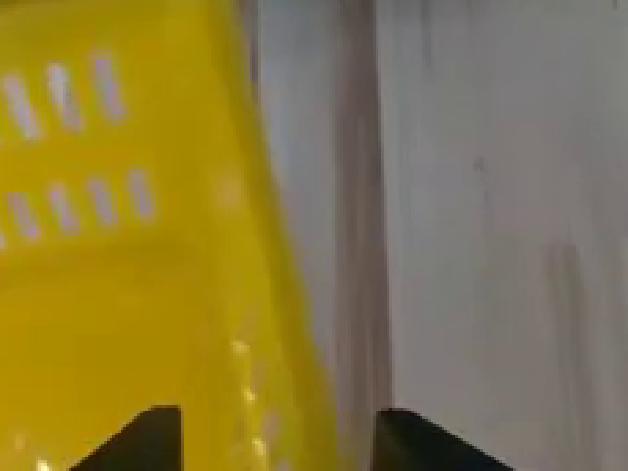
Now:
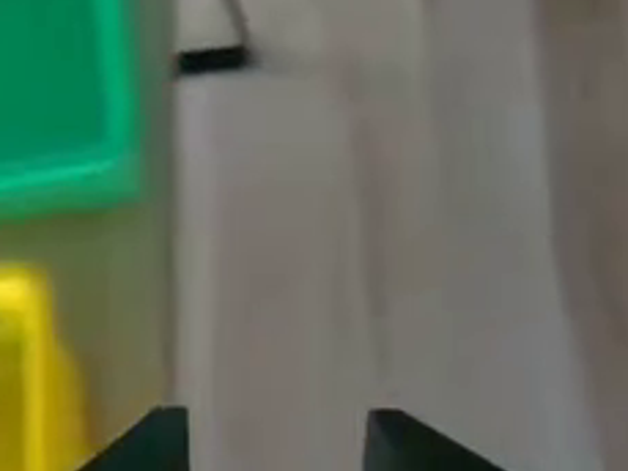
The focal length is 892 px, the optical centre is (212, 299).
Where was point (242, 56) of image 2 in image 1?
out of view
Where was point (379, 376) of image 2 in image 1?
out of view
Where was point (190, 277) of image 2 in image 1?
out of view
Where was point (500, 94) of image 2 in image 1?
hidden
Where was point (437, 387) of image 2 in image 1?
out of view
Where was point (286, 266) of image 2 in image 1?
out of view
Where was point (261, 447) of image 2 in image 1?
out of view
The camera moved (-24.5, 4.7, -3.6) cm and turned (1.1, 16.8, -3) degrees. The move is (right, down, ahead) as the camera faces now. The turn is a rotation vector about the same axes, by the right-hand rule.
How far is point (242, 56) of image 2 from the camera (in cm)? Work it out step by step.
Same point in image 1: out of view, so can't triangulate
Depth by eye ≈ 38.1 cm
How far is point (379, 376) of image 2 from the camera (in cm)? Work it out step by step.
Same point in image 1: out of view, so can't triangulate
Depth by eye ≈ 34.5 cm
